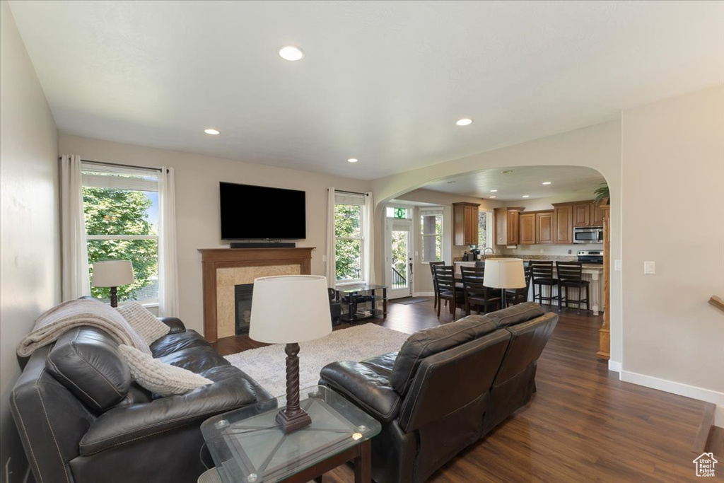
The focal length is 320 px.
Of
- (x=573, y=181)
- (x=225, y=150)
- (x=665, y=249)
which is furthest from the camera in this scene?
(x=573, y=181)

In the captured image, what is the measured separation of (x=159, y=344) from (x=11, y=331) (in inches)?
51.5

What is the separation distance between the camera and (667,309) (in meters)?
2.96

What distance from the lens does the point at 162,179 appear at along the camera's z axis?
423cm

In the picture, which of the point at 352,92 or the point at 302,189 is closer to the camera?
the point at 352,92

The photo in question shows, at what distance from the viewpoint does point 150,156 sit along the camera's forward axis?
422cm

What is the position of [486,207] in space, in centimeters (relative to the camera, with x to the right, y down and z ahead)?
(370, -101, 948)

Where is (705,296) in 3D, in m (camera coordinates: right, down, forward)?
(2.97, 0.48, 2.77)

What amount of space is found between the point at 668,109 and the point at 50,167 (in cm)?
577

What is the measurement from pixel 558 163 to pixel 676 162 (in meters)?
1.05

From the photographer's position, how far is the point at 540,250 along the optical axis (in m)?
9.34

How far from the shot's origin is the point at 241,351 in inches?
161

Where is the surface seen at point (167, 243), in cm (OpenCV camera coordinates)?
(-257, 3, 422)

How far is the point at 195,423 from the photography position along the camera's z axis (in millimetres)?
1540

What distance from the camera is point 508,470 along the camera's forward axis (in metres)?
1.95

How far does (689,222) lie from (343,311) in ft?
15.8

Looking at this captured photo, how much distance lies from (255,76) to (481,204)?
315 inches

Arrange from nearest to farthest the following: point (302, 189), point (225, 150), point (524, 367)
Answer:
point (524, 367) < point (225, 150) < point (302, 189)

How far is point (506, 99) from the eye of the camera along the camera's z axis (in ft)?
9.38

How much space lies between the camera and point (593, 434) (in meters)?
2.29

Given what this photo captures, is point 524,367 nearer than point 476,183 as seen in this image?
Yes

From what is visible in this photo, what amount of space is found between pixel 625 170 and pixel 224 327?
210 inches

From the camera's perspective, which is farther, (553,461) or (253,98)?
(253,98)
